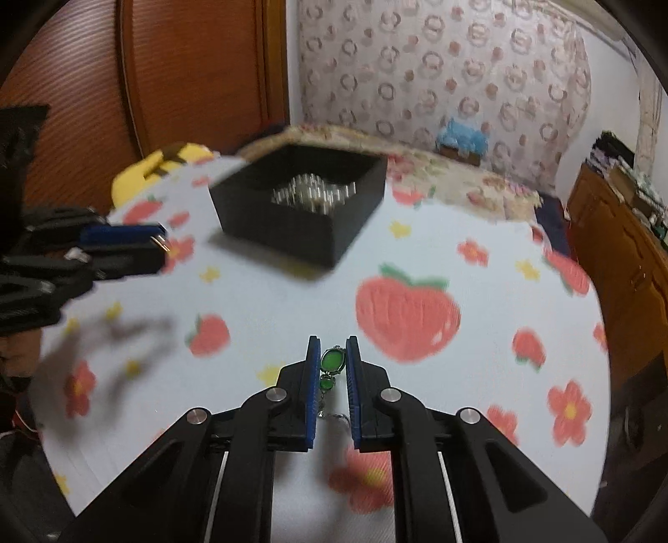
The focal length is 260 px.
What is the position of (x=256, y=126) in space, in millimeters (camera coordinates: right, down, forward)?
(-399, -809, 1120)

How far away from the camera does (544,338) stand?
15.5cm

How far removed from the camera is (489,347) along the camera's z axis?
0.514 ft

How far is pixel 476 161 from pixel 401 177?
96.2 cm

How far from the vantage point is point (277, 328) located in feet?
0.568

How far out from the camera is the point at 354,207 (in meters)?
0.197

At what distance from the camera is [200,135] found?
2.795 feet

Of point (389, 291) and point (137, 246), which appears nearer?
point (137, 246)

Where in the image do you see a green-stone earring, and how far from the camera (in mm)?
(333, 362), 124 mm

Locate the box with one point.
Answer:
[301, 201]

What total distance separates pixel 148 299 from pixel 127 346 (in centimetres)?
4.9

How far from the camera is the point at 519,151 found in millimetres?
1335

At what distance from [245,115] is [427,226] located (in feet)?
3.951

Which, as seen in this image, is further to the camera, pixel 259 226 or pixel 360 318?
pixel 259 226

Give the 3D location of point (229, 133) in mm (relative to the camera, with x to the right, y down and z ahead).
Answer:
(-484, -699, 992)

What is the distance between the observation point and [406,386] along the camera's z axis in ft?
0.470

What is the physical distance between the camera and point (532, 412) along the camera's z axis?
11.9 cm

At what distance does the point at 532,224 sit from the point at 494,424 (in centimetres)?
87.4

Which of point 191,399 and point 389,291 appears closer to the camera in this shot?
point 191,399
